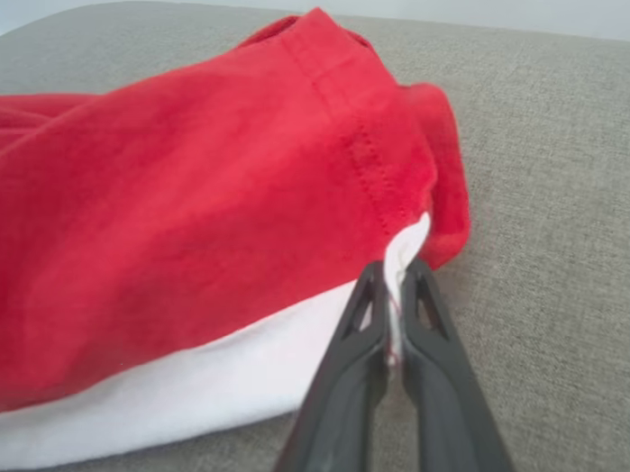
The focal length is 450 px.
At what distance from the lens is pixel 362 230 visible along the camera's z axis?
0.366ft

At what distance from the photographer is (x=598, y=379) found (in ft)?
0.32

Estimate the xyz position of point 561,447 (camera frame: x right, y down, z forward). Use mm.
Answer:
(56, 49, 93)

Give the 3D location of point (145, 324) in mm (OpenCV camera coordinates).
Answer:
(-39, 21, 115)

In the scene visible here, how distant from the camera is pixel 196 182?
11.3 cm

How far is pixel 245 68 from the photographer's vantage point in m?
0.13

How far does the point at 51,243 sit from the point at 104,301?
0.02m

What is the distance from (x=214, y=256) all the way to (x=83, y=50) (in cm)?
23.3

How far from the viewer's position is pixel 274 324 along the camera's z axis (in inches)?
4.72

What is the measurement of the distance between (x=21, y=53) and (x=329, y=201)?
0.28 m

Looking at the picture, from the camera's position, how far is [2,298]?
0.11 metres

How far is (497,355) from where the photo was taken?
0.11 metres

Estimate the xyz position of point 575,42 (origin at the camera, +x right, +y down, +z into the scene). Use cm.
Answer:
(14.0, -10.6, 21.5)

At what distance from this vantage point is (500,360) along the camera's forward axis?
0.11m

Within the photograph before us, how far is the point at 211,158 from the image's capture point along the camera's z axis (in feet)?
0.38

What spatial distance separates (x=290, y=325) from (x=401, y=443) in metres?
0.04

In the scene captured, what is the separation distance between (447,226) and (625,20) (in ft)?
1.19
